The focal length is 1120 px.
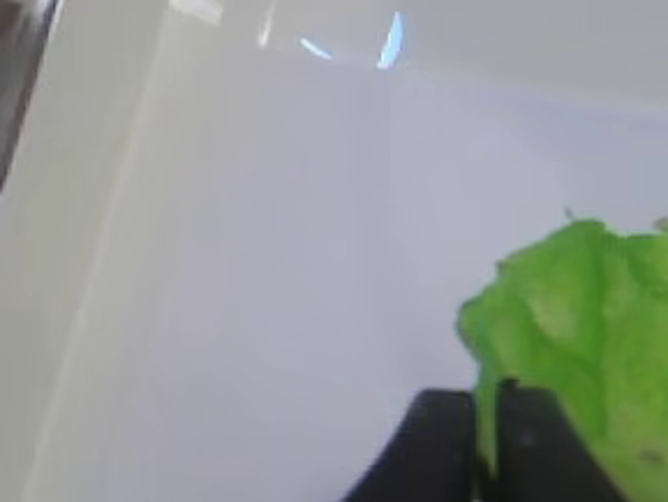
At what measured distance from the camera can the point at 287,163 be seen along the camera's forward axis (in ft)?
0.863

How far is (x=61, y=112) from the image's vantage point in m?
0.284

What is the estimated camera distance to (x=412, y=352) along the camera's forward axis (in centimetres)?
23.2

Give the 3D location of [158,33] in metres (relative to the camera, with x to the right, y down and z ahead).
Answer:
(-0.044, -0.055, 0.294)

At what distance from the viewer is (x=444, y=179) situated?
0.235m

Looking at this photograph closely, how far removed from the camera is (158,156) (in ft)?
0.949

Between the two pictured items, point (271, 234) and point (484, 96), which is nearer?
point (484, 96)

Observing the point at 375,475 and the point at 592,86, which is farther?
the point at 592,86

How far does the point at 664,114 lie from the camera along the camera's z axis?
0.207 meters

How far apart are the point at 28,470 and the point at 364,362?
0.103 m

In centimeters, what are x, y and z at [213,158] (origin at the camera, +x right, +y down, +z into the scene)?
(-2.8, -2.2, 27.8)

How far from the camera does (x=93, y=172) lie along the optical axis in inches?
11.46

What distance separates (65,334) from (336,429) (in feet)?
0.286

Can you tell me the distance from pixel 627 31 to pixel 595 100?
0.049ft

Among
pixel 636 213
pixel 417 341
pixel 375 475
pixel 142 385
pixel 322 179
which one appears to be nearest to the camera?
pixel 375 475

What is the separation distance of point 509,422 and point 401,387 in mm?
127

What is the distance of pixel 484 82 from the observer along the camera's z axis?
234mm

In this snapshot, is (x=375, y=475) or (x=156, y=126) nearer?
(x=375, y=475)

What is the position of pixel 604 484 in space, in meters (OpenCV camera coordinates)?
(0.023, 0.020, 0.093)

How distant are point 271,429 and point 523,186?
7.8cm

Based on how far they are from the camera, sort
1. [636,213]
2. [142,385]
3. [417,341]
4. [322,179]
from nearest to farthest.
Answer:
1. [636,213]
2. [417,341]
3. [322,179]
4. [142,385]

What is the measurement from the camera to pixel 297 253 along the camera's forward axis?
25.6 centimetres

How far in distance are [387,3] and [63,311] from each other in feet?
0.368
